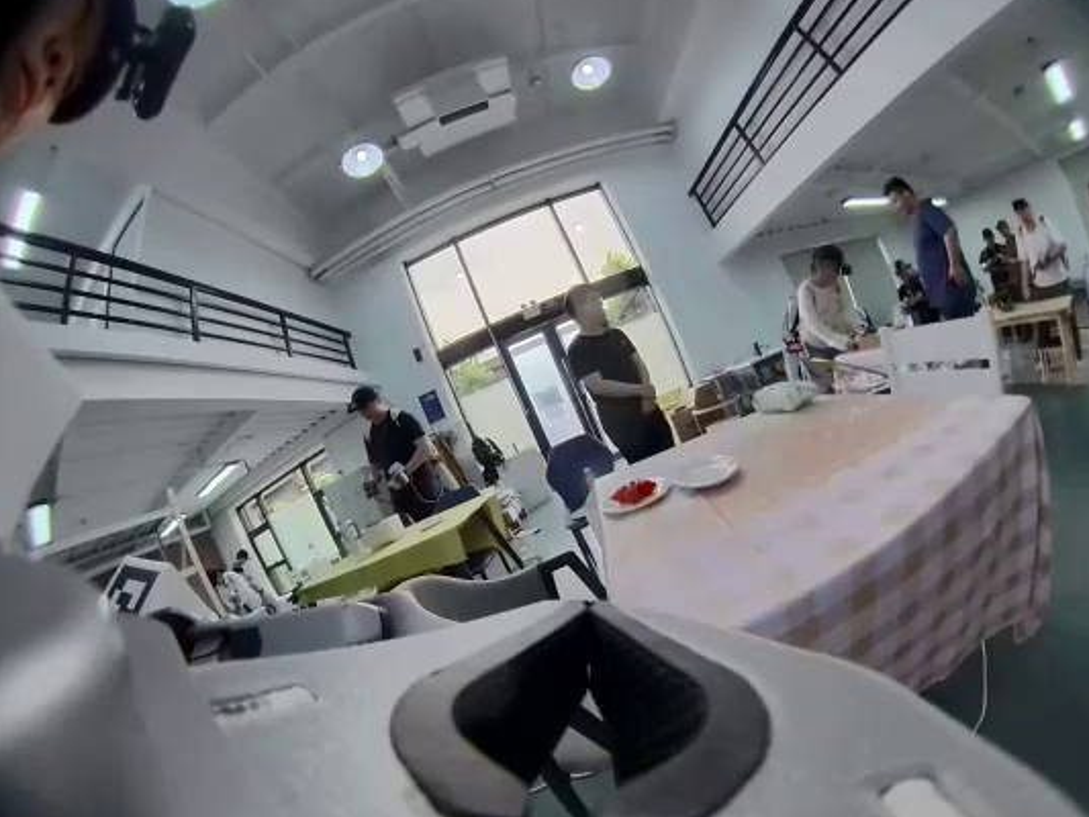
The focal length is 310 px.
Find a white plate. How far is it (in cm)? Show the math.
Position in the image: (716, 470)
Edge pixels: (675, 483), (735, 463)
Size in the image = √((735 − 675)² + (483 − 463)²) = 63 px
Actual size ≈ 12.0 cm
Depth = focal length × actual size ÷ size in the image = 310 × 12.0 ÷ 63 = 59.0 cm
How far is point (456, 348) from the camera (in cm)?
421.3
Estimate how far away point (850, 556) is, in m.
0.221
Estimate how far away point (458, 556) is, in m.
1.175
